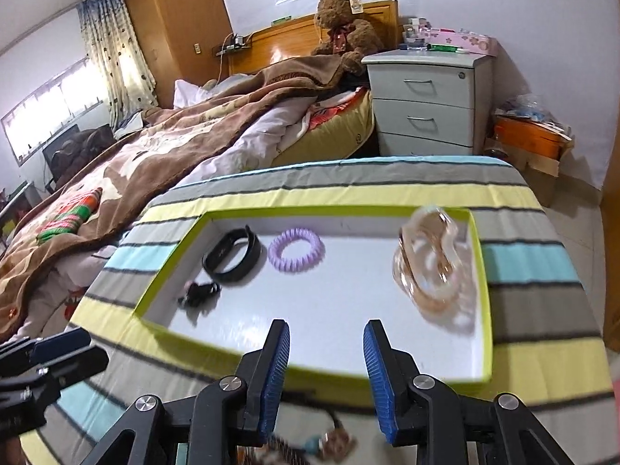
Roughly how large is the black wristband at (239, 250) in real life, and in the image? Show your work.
Actual span ≈ 6.0 cm
Opposite edges: (211, 279), (256, 234)
Span in pixels = √((256 − 211)² + (279 − 234)²) = 64 px
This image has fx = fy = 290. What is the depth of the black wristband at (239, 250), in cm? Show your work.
Distance from the camera = focal length × actual span ÷ span in pixels = 290 × 6.0 ÷ 64 = 27.2 cm
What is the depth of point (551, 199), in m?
0.89
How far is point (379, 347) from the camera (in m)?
0.10
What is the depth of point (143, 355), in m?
0.22
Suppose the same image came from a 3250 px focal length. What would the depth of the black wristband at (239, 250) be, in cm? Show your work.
Distance from the camera = focal length × actual span ÷ span in pixels = 3250 × 6.0 ÷ 64 = 304.7 cm
